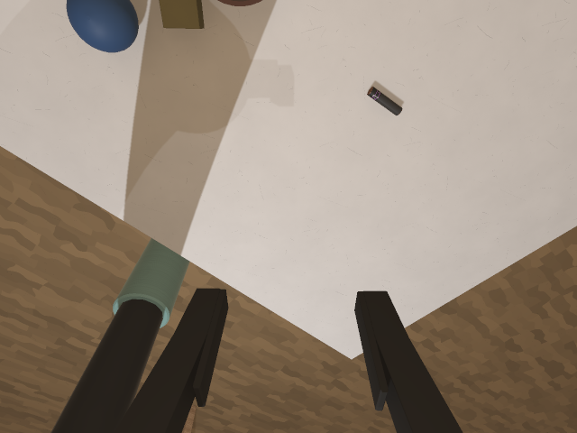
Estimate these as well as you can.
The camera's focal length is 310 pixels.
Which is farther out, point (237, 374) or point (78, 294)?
Point (237, 374)
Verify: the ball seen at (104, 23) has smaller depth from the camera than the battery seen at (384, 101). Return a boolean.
True
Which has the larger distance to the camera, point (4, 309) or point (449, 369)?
Point (449, 369)
